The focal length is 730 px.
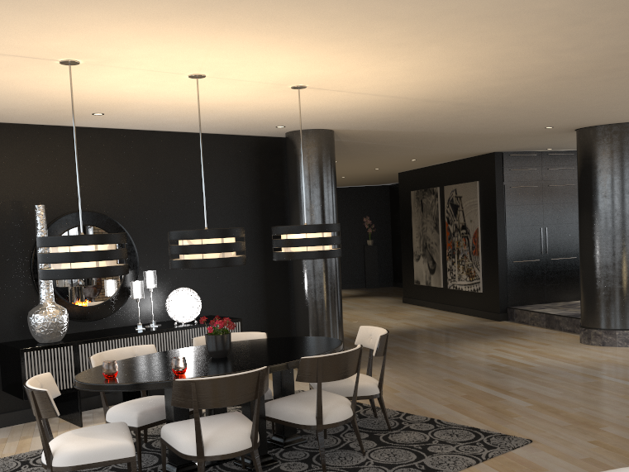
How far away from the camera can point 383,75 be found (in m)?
5.43

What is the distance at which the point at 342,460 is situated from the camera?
5041 millimetres

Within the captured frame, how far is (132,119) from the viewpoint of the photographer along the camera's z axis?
680 cm

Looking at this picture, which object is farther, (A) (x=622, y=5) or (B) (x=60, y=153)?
(B) (x=60, y=153)

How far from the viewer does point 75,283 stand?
6939 millimetres

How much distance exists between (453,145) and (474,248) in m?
2.48

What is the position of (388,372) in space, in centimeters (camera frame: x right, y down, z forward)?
(84, 153, 812)

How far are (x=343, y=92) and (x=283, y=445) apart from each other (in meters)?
2.84

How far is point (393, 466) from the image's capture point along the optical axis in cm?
484

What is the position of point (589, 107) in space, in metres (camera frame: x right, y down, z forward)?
(2.79, -1.30, 7.52)

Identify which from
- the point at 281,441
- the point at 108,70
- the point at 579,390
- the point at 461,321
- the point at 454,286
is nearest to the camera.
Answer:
the point at 108,70

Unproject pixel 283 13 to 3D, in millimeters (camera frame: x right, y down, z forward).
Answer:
(-160, -1122, 3772)

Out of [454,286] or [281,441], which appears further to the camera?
[454,286]

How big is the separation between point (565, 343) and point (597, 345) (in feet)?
1.37

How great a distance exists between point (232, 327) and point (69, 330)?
253 centimetres

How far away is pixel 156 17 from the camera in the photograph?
12.2 ft

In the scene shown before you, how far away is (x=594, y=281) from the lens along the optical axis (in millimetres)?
9161

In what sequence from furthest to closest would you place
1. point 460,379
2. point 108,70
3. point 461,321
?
point 461,321 → point 460,379 → point 108,70

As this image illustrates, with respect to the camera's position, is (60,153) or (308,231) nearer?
(308,231)

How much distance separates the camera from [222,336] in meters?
5.06

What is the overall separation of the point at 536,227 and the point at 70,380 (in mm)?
8259

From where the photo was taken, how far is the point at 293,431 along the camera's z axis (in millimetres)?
5482

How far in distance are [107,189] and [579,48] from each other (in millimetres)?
4491
